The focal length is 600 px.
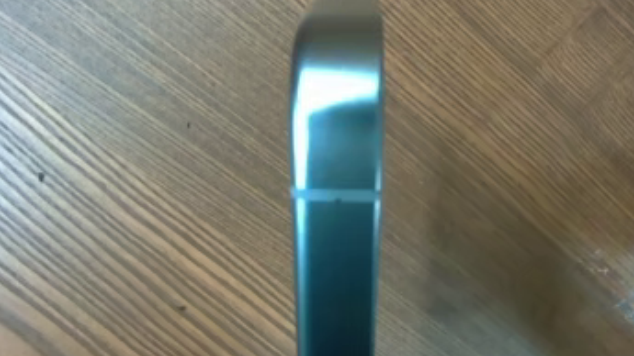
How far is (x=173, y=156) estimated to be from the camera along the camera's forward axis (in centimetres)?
31.8

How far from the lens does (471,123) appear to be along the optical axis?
1.026 ft

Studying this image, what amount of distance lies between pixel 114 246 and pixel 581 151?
0.260 metres

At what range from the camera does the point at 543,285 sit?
33.8 cm

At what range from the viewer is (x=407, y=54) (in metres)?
0.303

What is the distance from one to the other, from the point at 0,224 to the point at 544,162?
29.7cm

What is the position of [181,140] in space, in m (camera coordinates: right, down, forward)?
(-0.070, -0.019, 0.315)

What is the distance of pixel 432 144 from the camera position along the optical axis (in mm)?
316

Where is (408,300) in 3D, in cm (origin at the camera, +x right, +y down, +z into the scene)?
(5.3, 7.0, 34.0)

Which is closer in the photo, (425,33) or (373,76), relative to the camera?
(373,76)

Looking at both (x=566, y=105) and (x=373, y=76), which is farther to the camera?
(x=566, y=105)

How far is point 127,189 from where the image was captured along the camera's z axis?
323 mm

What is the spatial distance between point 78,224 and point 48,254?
25mm

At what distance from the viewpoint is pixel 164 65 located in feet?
1.002

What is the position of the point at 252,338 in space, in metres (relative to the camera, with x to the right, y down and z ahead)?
(-0.037, 0.094, 0.347)

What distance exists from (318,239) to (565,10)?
27.8 cm

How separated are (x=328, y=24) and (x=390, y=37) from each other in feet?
0.803

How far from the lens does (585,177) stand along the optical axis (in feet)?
1.051

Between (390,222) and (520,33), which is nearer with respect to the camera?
(520,33)

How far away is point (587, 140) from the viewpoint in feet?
1.032
